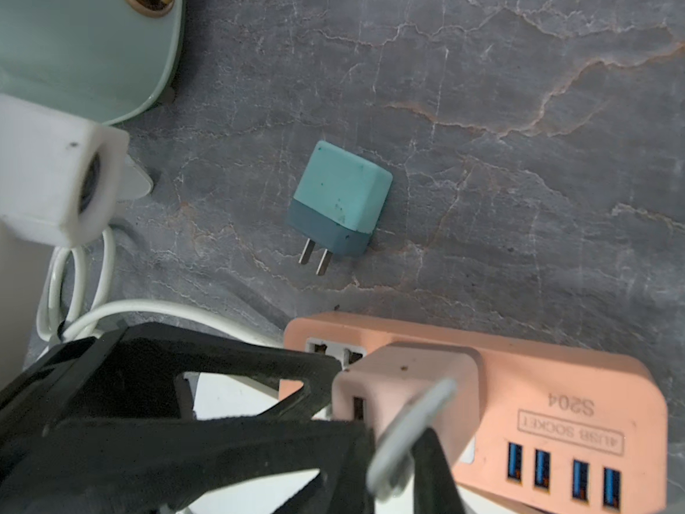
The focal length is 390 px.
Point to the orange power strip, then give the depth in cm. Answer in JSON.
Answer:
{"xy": [571, 380], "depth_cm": 13.2}

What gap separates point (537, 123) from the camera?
0.545ft

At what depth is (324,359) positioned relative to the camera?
16.4 centimetres

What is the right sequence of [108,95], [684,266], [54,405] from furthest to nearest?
1. [108,95]
2. [684,266]
3. [54,405]

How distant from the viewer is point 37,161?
0.099m

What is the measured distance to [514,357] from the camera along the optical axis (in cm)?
14.3

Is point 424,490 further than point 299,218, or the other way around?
point 299,218

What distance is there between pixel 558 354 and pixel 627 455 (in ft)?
0.113

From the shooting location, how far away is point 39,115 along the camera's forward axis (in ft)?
0.320

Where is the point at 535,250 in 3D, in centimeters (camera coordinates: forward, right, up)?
(16.6, 8.7, 0.3)

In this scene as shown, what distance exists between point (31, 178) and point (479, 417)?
0.145 metres

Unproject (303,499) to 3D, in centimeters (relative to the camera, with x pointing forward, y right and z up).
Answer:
(11.8, -1.0, -6.3)

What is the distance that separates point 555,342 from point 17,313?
7.29 inches

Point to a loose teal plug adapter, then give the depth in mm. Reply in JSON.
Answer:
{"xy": [341, 199], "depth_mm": 191}

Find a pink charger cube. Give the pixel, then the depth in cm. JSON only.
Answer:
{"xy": [402, 380], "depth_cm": 12.3}

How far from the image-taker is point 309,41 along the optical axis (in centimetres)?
24.0

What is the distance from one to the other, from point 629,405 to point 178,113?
31.8 cm

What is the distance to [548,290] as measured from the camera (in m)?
0.163

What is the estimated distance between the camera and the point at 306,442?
4.39 inches

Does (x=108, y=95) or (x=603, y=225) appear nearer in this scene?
(x=603, y=225)
